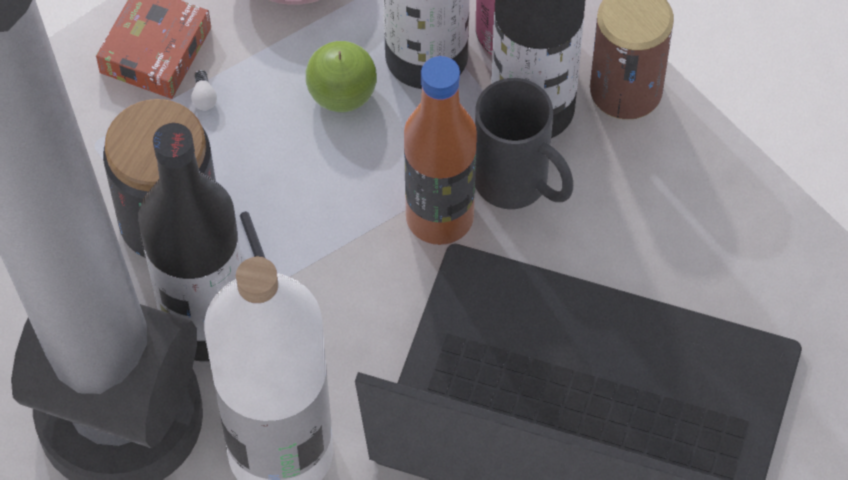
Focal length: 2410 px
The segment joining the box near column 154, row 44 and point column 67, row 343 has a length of 45 centimetres.
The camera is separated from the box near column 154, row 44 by 216 centimetres.
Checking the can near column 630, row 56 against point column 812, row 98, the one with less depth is the can near column 630, row 56.
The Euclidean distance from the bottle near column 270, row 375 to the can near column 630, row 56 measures 48 centimetres.
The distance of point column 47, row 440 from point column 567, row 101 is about 54 centimetres.
